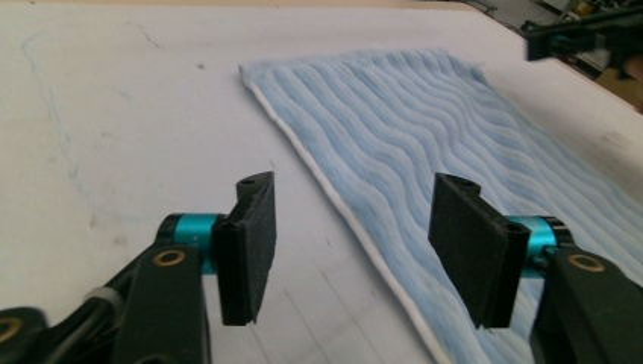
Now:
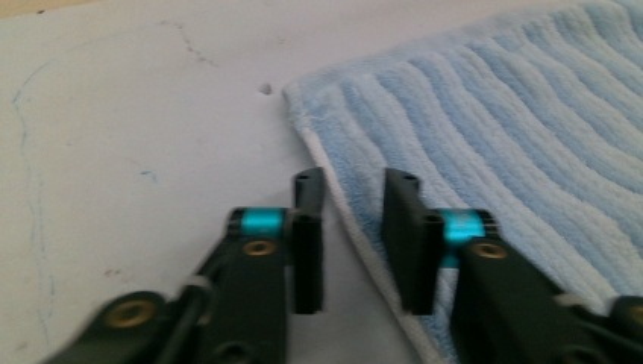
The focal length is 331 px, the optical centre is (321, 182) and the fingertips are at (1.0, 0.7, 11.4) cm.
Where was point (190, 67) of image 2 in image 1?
[148, 48]
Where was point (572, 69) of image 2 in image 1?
[396, 80]
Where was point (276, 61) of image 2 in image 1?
[207, 54]
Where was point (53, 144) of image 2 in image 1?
[56, 74]
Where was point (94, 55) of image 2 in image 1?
[79, 32]
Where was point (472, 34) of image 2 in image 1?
[344, 57]
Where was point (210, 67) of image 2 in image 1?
[162, 50]
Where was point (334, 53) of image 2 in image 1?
[244, 55]
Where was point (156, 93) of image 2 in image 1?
[126, 58]
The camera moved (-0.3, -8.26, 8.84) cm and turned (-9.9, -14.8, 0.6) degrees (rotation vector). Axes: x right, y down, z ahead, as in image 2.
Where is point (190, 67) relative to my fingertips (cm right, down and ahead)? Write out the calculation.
Same point in image 1: (148, 48)
Lens distortion: small
Corrected for the turn = (148, 48) rotated by (9.9, 14.8, -0.6) degrees = (235, -6)
Parallax in y = -6 - 67 = -73 px
Pixels from centre = -6 - 182 = -188 px
Depth = (focal length * move down - pixels from centre * move ahead) / parallax = (331 * (-8.26) - (-188) * 8.84) / (-73) = (-2734.06 - (-1661.92)) / (-73) = -1072.14 / (-73) = 14.7 cm
Right of the camera = (x - centre x) * depth / focal length = (190 - 321) * 14.7 / 331 = -5.8 cm
Down from the camera = (y - centre y) * depth / focal length = (67 - 182) * 14.7 / 331 = -5.1 cm
From the fingertips = (right, down, depth) - fingertips = (-5.8, -5.1, 14.7) - (1.0, 0.7, 11.4) = (-6.8, -5.8, 3.3) cm
Between the fingers? no
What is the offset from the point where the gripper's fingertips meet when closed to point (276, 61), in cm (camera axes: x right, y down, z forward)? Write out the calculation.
Same point in image 1: (207, 54)
Lens distortion: small
Corrected for the turn = (207, 54) rotated by (9.9, 14.8, -0.6) degrees = (290, -7)
Parallax in y = -7 - 61 = -68 px
Pixels from centre = -7 - 182 = -189 px
Depth = (focal length * move down - pixels from centre * move ahead) / parallax = (331 * (-8.26) - (-189) * 8.84) / (-68) = (-2734.06 - (-1670.76)) / (-68) = -1063.3 / (-68) = 15.6 cm
Right of the camera = (x - centre x) * depth / focal length = (276 - 321) * 15.6 / 331 = -2.1 cm
Down from the camera = (y - centre y) * depth / focal length = (61 - 182) * 15.6 / 331 = -5.7 cm
From the fingertips = (right, down, depth) - fingertips = (-2.1, -5.7, 15.6) - (1.0, 0.7, 11.4) = (-3.1, -6.4, 4.2) cm
Between the fingers? no
